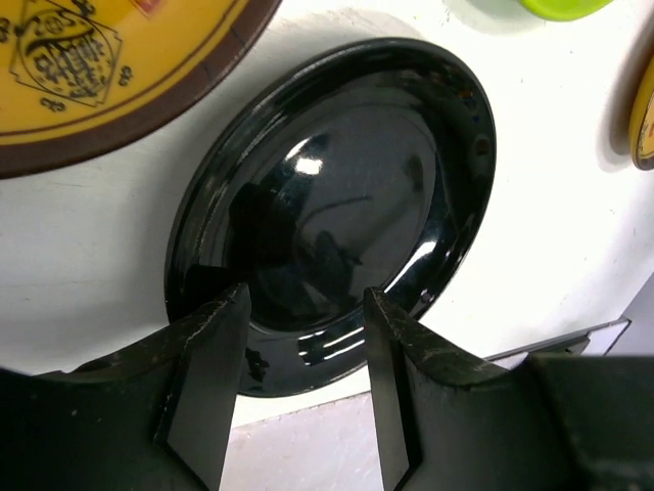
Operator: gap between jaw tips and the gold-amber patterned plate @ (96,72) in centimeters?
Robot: I estimate 9.4 cm.
